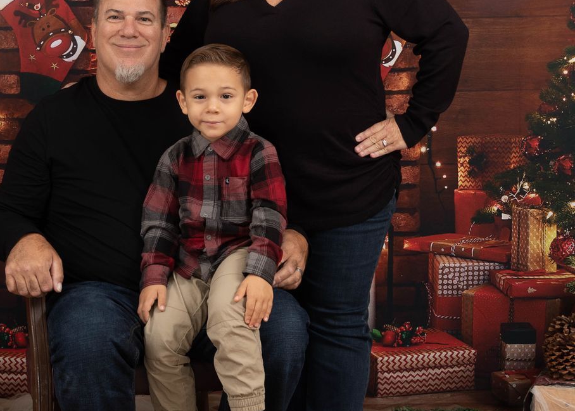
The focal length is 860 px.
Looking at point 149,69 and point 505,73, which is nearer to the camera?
point 149,69

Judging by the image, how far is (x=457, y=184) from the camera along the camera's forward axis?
10.7 ft

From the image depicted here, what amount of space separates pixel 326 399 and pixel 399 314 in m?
1.20

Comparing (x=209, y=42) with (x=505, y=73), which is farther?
(x=505, y=73)

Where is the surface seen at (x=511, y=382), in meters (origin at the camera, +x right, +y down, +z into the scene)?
(0.74, 0.59, 2.95)

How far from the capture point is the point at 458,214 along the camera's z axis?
10.7 feet

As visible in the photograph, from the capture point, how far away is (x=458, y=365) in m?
3.14

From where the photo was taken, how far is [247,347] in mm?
1874

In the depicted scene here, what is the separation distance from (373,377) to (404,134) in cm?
128

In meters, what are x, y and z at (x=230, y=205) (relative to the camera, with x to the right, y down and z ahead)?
(-0.13, 0.00, 1.97)

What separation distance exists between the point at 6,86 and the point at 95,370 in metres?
1.57

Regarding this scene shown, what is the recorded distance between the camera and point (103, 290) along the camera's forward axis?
199 cm

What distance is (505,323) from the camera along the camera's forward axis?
3.12 m

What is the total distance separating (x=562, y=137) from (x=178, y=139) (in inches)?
62.2

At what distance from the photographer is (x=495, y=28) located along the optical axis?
10.5ft

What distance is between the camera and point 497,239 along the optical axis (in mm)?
3216

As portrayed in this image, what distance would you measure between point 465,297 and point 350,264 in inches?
47.4

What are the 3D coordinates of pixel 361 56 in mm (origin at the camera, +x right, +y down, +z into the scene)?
(172, -348, 2025)

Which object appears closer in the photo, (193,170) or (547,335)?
(193,170)

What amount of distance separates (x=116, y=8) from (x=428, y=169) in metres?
1.55

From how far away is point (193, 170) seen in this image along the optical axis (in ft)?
6.55
